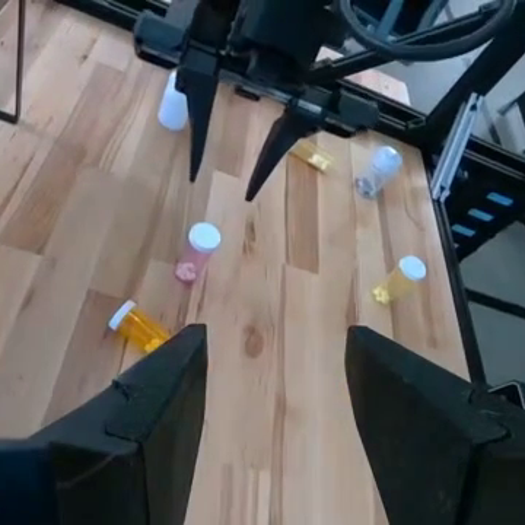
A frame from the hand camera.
Q1. Suppose a camera move to centre the yellow bottle at (137, 327) is too large. Which side of centre will the yellow bottle at (137, 327) end up on, left or right?
A1. right

Q2. If you index the photo as a matrix with rows counted from the top, does the pink bottle at (204, 234) sit in an earlier row than the yellow bottle at (137, 327)?
A2. yes

Q3. Does the left half of the photo contain less or more of the yellow bottle at (137, 327) than the right half?
A3. more

